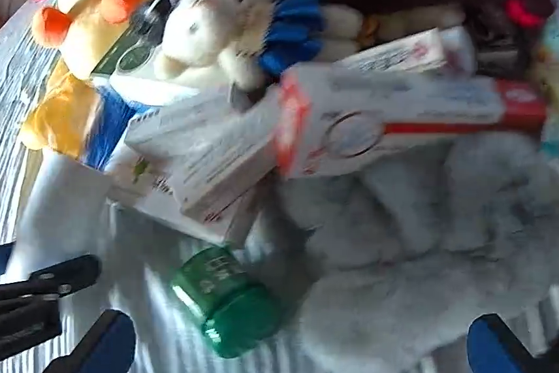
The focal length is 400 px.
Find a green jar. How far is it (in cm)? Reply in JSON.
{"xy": [226, 300], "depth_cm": 17.0}
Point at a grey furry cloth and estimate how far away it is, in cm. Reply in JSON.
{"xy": [429, 255], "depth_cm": 15.2}
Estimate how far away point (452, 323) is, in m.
0.145
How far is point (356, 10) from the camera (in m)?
0.203
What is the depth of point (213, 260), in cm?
18.0
